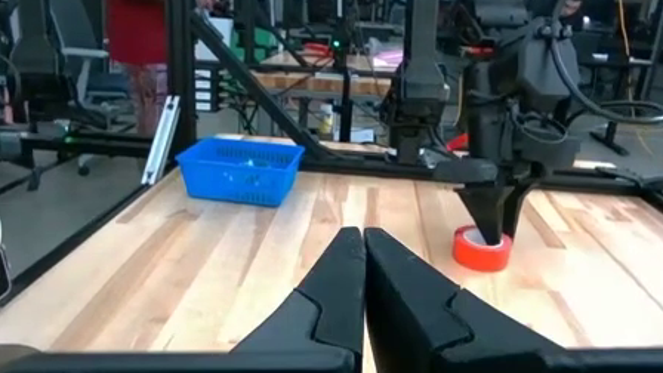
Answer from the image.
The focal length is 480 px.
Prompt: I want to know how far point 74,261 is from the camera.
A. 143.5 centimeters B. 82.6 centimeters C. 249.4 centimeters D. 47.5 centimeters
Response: D

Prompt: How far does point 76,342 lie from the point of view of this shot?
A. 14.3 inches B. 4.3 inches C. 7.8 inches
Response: A

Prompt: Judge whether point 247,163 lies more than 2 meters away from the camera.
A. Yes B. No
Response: B

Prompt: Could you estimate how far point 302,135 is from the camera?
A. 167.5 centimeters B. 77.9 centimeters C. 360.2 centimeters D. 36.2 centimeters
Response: B

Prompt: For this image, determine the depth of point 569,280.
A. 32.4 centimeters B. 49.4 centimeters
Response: B

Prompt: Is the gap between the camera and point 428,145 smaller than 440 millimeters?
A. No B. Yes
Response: A

